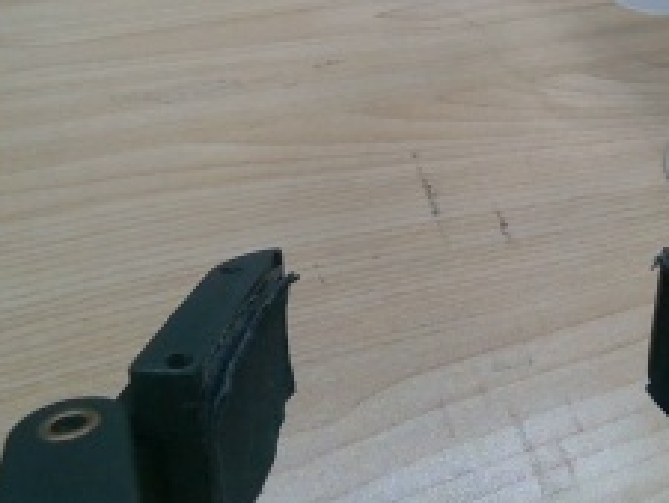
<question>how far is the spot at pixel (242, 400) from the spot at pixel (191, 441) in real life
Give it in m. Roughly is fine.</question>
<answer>About 0.01 metres.</answer>
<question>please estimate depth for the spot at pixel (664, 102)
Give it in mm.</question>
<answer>About 246 millimetres.</answer>
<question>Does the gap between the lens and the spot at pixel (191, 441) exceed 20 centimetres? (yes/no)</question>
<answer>No.</answer>
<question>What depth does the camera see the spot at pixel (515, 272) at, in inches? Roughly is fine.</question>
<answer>About 8 inches.</answer>
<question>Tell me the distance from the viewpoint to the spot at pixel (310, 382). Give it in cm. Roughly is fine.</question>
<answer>About 19 centimetres.</answer>
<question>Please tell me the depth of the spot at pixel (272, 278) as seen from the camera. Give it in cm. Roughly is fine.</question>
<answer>About 10 centimetres.</answer>
